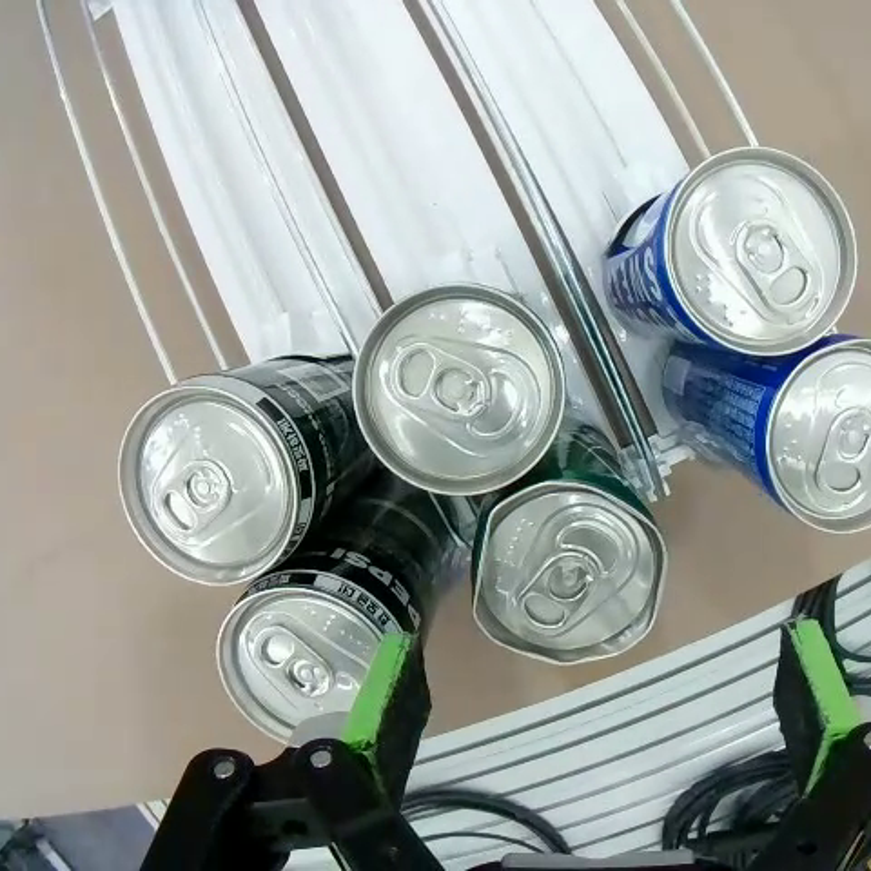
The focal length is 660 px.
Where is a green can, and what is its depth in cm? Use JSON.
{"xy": [567, 548], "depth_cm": 16.1}
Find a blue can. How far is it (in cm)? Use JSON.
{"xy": [824, 425], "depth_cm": 15.3}
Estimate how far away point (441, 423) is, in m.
0.15
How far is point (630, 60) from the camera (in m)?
0.27
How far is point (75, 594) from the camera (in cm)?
33.4
